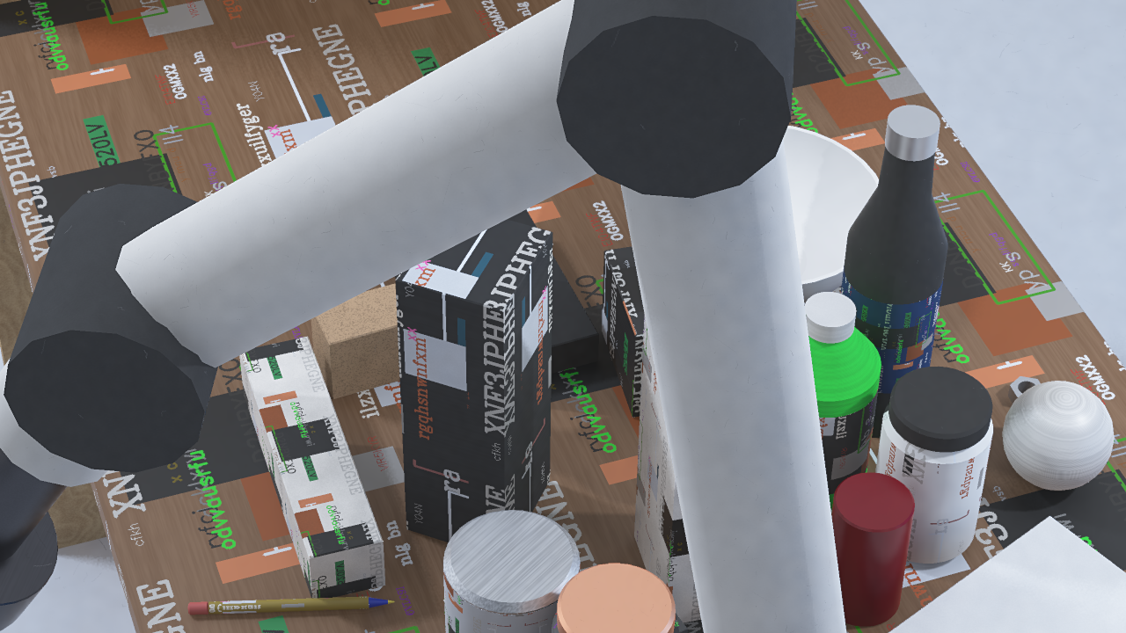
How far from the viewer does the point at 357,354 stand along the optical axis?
162.2 centimetres

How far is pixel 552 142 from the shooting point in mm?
904

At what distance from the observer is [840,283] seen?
5.471 feet

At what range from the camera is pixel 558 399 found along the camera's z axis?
164.3 centimetres

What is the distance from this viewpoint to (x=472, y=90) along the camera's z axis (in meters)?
0.91

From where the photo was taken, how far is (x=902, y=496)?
4.828 feet

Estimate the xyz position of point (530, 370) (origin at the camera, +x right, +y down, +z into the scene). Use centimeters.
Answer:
(-1.9, 3.1, 148.3)

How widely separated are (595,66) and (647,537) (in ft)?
2.27

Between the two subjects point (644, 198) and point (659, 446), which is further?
point (659, 446)

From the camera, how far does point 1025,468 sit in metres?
1.56

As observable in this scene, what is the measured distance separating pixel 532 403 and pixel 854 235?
0.22m

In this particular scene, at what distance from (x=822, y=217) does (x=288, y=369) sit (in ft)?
1.28

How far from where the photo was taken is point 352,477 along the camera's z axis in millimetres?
1537

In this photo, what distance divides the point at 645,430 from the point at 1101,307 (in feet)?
4.00

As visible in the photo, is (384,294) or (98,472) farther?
(384,294)

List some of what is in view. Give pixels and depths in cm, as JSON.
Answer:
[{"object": "ball", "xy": [1057, 435], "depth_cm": 154.6}, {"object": "jar", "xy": [938, 456], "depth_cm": 148.0}]

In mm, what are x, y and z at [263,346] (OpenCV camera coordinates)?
(-187, 19, 1616)

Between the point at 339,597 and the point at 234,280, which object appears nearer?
the point at 234,280
